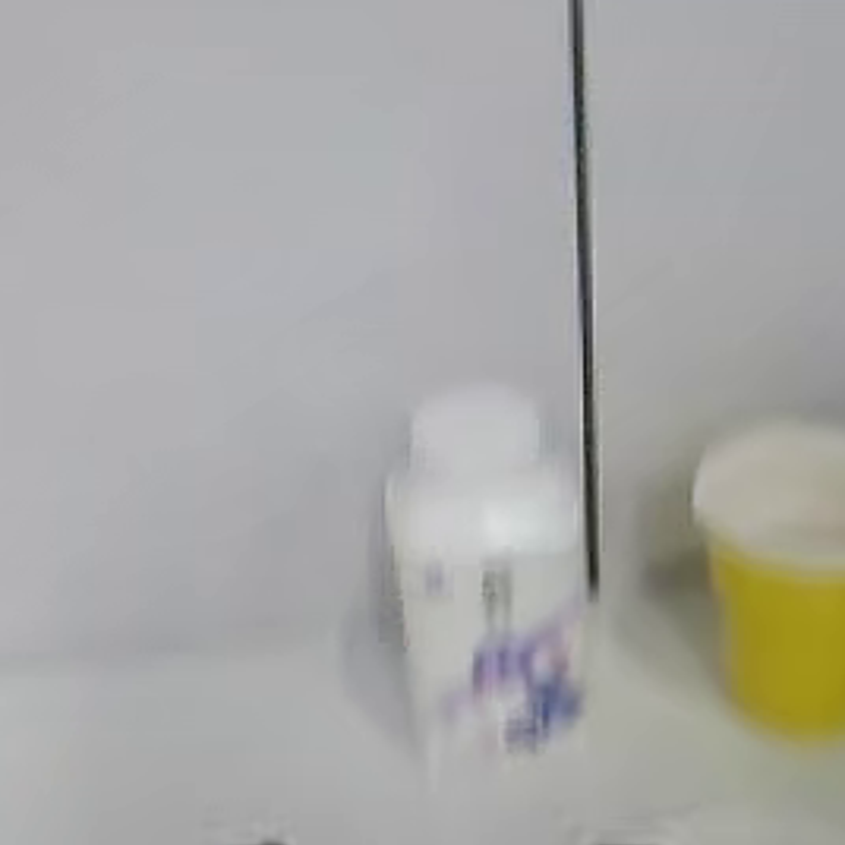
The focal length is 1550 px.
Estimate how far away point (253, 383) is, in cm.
52.9
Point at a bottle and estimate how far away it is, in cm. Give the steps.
Pixel: (483, 521)
Opposite edges: (466, 387), (518, 756)
Size in pixels = √((518 - 466)² + (756 - 387)²) = 373 px
True size ≈ 12.1 cm
Distance = focal length · true size / size in pixels = 1550 · 12.1 / 373 = 50.3 cm
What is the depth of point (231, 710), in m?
0.552
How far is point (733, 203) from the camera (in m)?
0.516
